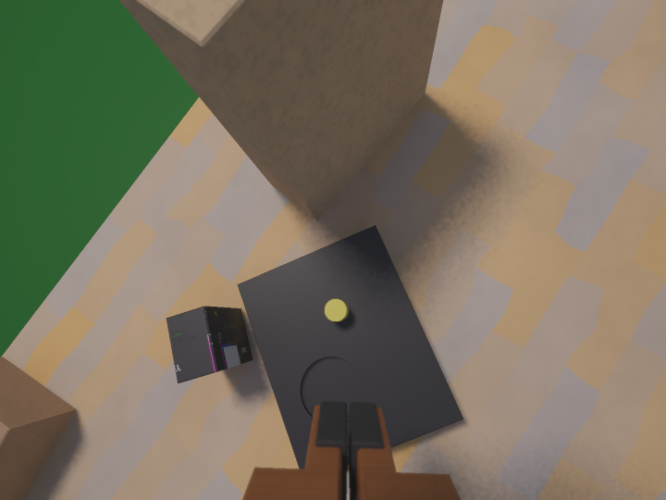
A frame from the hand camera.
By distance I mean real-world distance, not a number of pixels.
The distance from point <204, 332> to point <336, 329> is 3 inches.
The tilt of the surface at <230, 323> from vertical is 0°.
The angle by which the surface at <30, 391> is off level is 90°.
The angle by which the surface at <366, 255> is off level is 0°.
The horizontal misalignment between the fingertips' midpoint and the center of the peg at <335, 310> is 2 inches.
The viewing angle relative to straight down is 14°.
